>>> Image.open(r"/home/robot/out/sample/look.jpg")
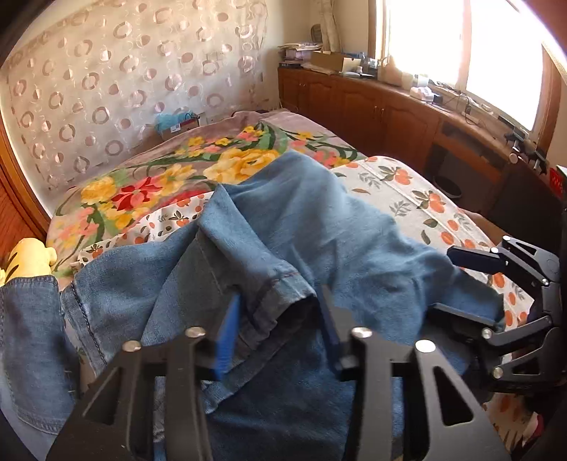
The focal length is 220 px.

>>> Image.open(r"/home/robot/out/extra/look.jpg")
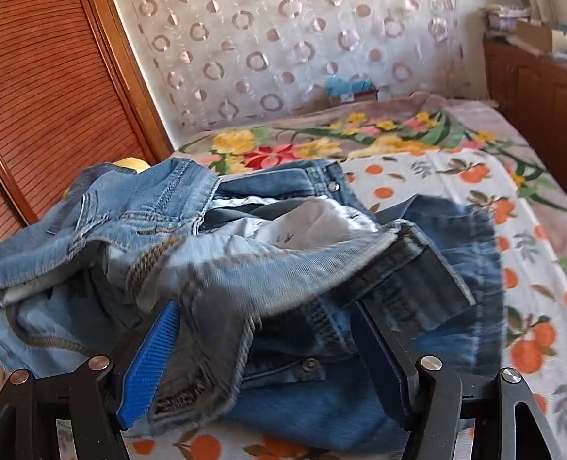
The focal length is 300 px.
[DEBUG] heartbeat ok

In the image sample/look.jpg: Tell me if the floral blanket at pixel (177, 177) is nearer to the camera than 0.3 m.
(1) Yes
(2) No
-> (2) No
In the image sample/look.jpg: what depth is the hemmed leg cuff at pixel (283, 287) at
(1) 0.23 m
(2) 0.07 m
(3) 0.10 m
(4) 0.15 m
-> (3) 0.10 m
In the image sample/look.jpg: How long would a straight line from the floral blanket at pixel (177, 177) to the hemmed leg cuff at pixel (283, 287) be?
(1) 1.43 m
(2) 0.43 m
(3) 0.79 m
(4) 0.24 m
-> (3) 0.79 m
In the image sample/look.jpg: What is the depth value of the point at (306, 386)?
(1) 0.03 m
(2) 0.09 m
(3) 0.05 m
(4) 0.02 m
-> (2) 0.09 m
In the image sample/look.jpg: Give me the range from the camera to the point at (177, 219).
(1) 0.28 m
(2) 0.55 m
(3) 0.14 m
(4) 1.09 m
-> (2) 0.55 m
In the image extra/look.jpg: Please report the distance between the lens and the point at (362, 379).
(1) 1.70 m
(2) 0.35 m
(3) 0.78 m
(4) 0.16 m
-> (4) 0.16 m
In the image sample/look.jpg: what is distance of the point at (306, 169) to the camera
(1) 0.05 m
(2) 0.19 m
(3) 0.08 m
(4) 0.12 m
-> (2) 0.19 m
